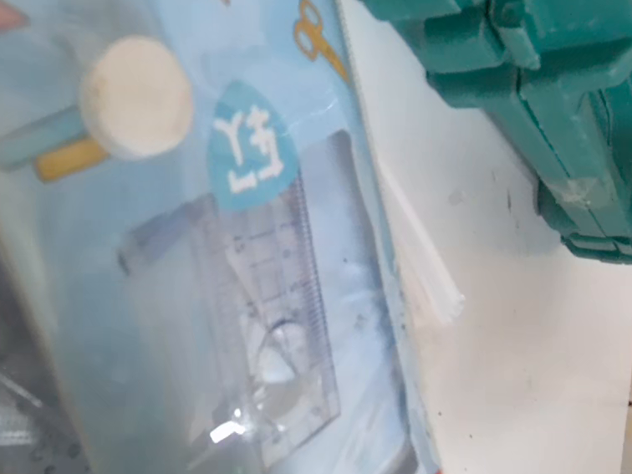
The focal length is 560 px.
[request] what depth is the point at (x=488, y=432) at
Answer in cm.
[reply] 25.0 cm
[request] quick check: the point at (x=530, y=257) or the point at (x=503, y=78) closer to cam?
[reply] The point at (x=503, y=78)
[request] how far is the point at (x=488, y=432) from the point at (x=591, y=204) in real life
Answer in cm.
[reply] 9.8 cm
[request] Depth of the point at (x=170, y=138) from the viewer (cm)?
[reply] 7.3 cm
